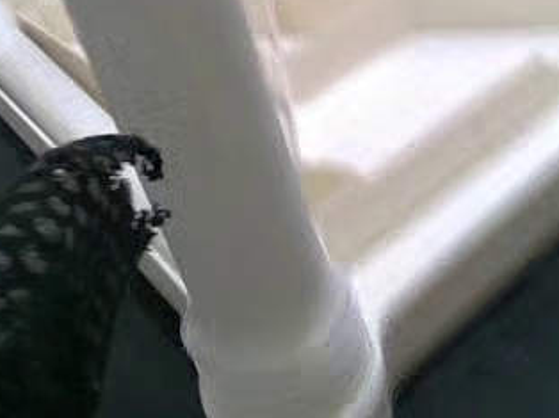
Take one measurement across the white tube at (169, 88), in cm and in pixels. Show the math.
Physical size ≈ 3.0 cm
Edges: (115, 109), (255, 56)
Size in the image = √((255 − 115)² + (109 − 56)²) = 150 px
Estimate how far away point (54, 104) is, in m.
0.347
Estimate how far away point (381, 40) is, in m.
0.378
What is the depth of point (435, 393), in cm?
19.7
